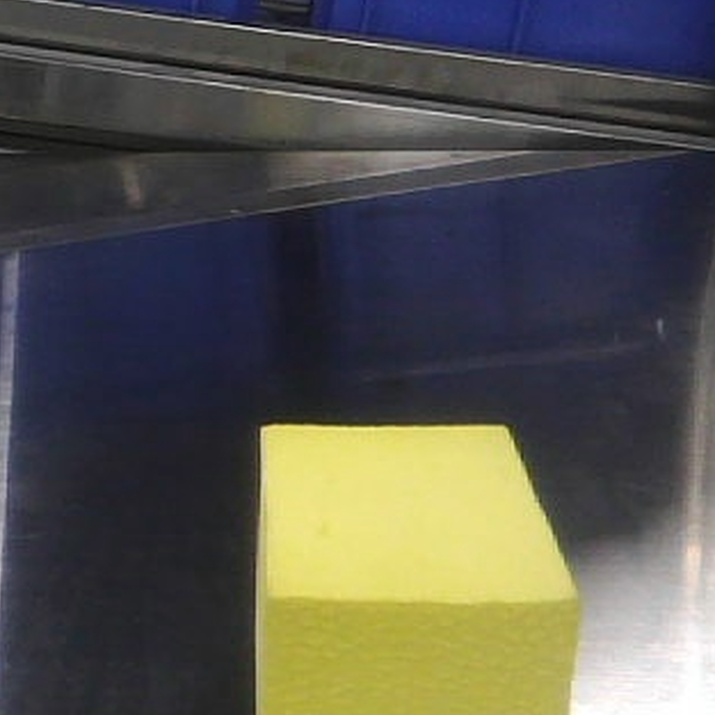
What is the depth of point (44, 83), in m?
0.69
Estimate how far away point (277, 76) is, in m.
0.72
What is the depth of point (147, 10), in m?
0.74
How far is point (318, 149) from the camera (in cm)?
70.0
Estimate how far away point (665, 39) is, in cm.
73.9
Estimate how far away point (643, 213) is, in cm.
77.3
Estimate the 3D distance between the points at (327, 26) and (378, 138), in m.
0.10
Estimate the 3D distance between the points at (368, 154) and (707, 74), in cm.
24.4
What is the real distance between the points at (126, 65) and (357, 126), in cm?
15.5
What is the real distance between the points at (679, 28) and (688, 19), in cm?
0.8
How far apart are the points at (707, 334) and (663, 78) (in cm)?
17.5
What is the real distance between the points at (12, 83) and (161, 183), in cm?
10.9
